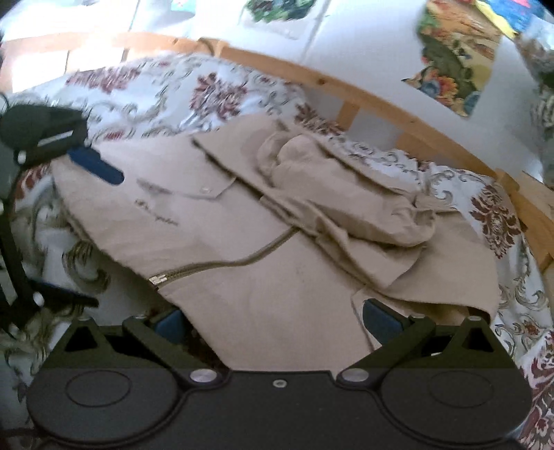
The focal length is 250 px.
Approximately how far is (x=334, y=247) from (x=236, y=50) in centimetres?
79.3

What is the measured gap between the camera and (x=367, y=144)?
0.672m

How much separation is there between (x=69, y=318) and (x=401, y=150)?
0.788 m

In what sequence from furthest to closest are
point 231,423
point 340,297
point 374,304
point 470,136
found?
point 470,136
point 340,297
point 374,304
point 231,423

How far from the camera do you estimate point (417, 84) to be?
599 mm

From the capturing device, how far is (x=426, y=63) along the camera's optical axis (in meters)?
0.554

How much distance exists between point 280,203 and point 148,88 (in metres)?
0.420

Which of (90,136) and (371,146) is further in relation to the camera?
(371,146)

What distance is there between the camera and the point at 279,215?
1.125 feet

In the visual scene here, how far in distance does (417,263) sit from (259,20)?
36.05 inches

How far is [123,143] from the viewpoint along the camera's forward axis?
0.316 metres

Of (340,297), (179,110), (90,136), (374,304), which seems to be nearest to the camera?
(374,304)

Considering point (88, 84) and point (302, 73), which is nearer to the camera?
point (88, 84)

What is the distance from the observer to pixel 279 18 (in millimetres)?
649

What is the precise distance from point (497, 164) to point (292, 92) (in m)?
0.683

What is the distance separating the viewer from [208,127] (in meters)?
0.497

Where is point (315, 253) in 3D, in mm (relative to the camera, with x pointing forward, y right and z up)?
(304, 41, -18)

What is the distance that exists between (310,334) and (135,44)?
803 millimetres

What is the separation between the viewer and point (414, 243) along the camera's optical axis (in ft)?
1.043

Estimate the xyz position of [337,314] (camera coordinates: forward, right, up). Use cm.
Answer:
(23.1, 5.3, -7.1)

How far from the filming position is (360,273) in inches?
11.19

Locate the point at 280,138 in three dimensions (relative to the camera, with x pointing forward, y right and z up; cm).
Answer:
(46.3, 0.1, 18.7)

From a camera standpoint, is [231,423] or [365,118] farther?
[365,118]
